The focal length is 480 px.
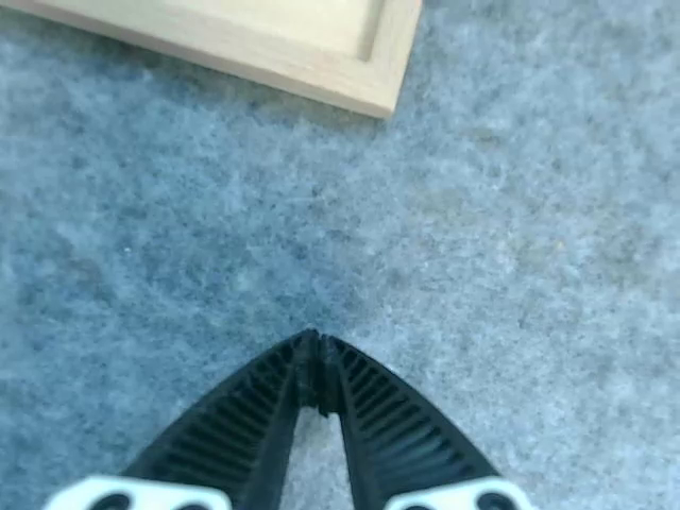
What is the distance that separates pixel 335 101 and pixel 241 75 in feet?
0.080

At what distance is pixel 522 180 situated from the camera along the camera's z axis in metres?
0.133

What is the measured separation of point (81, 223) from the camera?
12.0 cm

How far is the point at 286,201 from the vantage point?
0.126m

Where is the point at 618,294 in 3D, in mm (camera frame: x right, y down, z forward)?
(76, 11, 137)

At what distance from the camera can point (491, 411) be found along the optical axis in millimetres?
132

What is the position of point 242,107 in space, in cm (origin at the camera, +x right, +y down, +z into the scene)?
(-2.9, -3.9, 12.5)

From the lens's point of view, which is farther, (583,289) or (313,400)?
(583,289)

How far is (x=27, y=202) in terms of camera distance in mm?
118

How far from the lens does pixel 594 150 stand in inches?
5.33

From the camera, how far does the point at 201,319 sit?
0.403 feet

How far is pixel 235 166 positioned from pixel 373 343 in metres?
0.059

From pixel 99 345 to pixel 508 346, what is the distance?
107 millimetres

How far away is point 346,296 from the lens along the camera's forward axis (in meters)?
0.127

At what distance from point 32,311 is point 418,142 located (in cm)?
10.7

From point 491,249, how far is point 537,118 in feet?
0.127

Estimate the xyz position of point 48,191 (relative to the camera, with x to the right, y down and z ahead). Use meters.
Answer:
(-0.075, -0.016, 0.119)

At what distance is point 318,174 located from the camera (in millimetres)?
127

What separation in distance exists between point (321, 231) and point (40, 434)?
0.282ft
